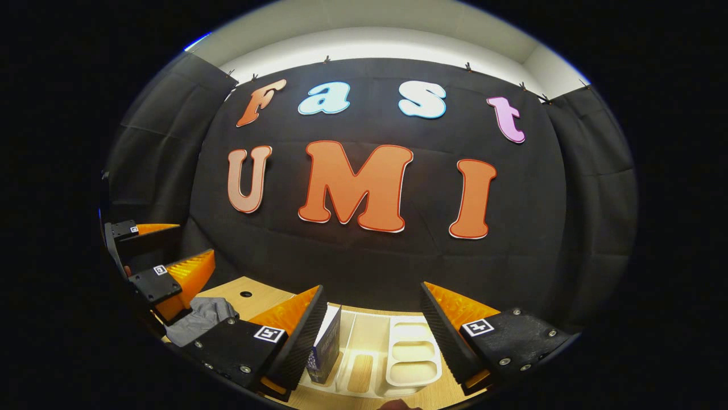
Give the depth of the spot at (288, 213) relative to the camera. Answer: 640 millimeters.
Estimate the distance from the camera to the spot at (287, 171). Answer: 626 millimeters.
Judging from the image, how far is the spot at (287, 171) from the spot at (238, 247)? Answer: 493 millimeters.
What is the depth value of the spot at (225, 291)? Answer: 531 millimeters.
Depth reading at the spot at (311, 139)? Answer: 613 millimeters.
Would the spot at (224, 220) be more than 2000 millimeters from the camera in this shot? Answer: No.
